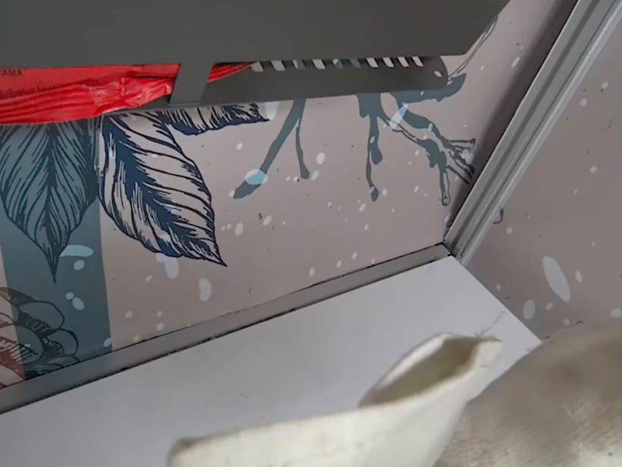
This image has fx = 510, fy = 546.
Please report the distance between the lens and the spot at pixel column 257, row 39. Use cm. 23 centimeters
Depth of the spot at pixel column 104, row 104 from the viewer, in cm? 21 centimeters
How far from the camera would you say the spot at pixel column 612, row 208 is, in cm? 70 centimeters
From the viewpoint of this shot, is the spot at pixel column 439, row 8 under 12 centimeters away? nope
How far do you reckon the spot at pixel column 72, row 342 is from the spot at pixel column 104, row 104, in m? 0.35 meters
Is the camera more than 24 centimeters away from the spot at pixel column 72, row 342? yep
